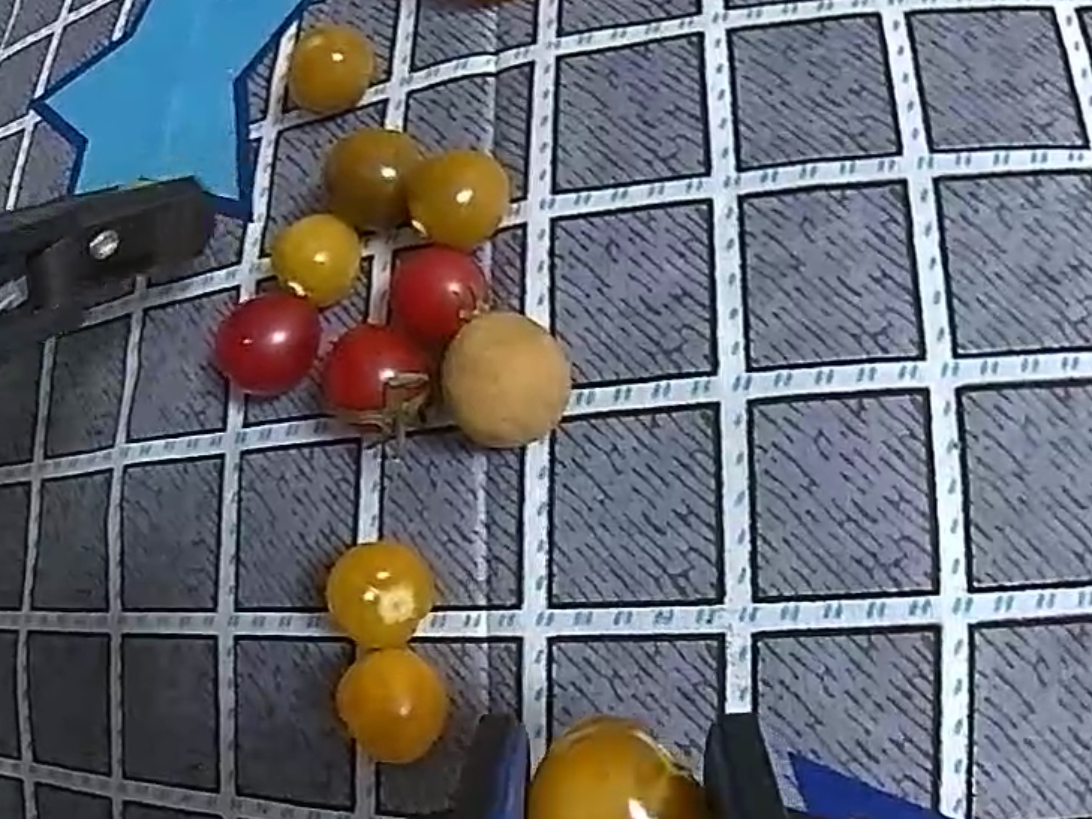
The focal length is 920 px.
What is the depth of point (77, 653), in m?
0.213
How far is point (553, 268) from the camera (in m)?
0.184
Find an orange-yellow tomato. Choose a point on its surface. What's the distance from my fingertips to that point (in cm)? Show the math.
Where the fingertips would meet: at (621, 765), depth ≈ 12.9 cm
Orange-yellow tomato: at (388, 698), depth ≈ 16.5 cm
Forward = object depth - fingertip depth = 16.5 - 12.9 = 3.6 cm
Right of the fingertips ≈ -4.3 cm
Down from the fingertips ≈ -0.2 cm
Straight-line distance = √(forward² + right² + down²) = √(3.6² + (-4.3)² + (-0.2)²) = 5.6 cm
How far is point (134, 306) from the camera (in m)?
0.221
